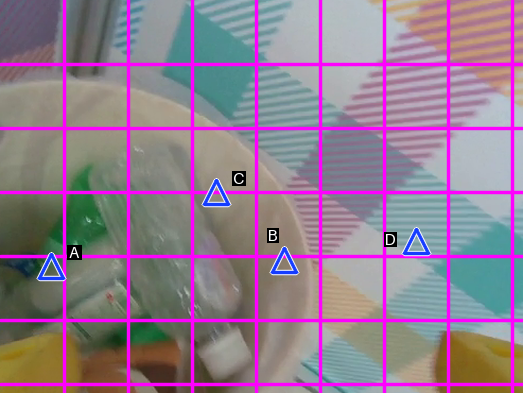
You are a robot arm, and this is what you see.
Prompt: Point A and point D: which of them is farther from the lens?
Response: Point D

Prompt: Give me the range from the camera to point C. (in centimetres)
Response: 37.9 cm

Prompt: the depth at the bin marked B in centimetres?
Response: 32.1 cm

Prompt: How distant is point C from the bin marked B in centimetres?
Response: 9.8 cm

